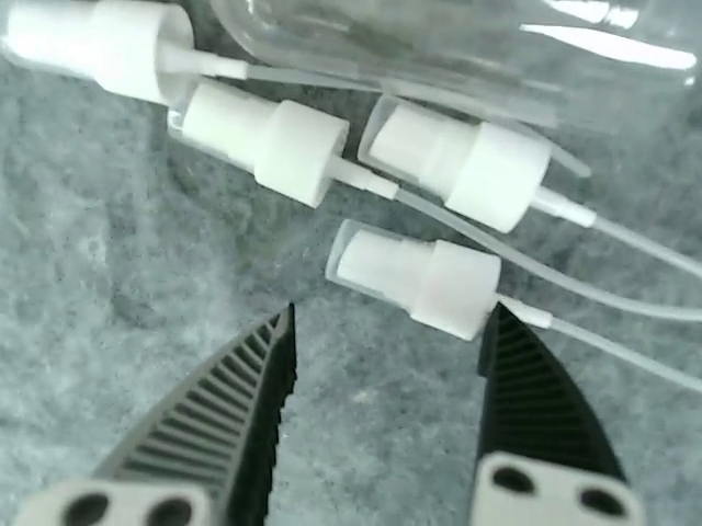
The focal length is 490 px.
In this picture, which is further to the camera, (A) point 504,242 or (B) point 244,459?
(A) point 504,242

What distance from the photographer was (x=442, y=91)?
0.130 m

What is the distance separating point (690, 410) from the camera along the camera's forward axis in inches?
5.63

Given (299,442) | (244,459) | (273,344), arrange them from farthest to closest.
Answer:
(299,442), (273,344), (244,459)

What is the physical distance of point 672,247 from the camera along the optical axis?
13.3 cm

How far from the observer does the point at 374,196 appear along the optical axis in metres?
0.138

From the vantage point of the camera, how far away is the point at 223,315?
0.150 metres

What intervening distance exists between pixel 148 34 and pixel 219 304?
0.242ft

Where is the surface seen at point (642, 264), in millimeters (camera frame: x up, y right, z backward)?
(0, 79, -135)

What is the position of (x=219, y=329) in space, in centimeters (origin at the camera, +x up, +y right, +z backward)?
(-1.9, -4.0, -15.1)

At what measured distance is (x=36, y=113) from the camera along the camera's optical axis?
0.144m

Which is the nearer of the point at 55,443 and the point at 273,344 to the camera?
the point at 273,344

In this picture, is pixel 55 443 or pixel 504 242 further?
pixel 55 443

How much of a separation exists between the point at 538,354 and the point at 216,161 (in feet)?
0.322

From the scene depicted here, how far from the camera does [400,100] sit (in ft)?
0.415

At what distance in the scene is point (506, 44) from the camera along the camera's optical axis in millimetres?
126

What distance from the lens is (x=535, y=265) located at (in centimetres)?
13.7

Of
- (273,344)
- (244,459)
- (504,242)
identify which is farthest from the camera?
(504,242)

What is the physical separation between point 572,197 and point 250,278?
0.304ft

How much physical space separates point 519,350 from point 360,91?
78mm

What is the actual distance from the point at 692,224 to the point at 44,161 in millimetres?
183

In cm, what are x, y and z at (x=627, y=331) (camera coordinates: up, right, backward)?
(-1.9, 7.9, -14.0)

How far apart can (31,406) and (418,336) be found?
13.0 cm
